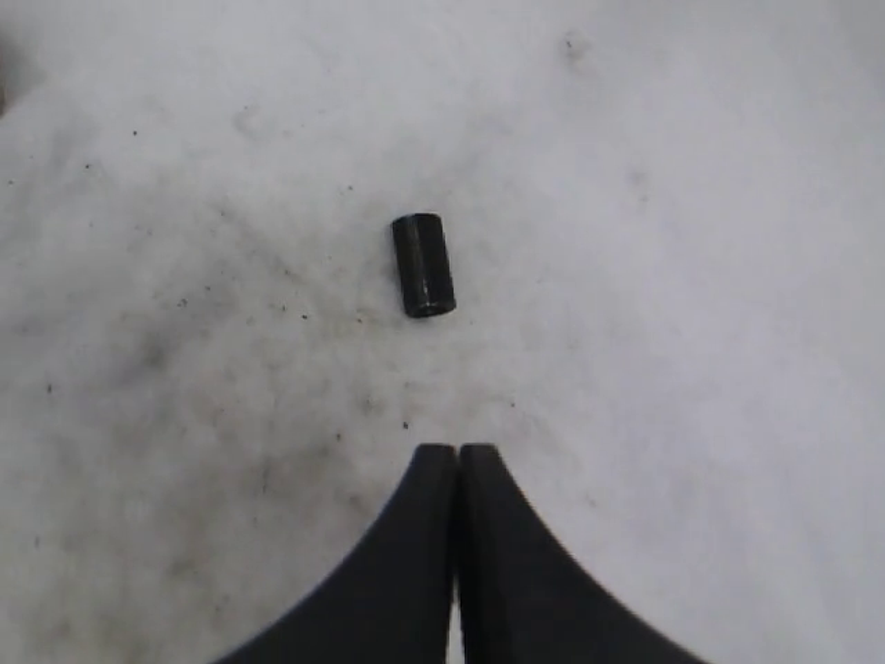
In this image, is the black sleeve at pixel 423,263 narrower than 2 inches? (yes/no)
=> yes
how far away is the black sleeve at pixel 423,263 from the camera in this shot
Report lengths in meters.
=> 0.222
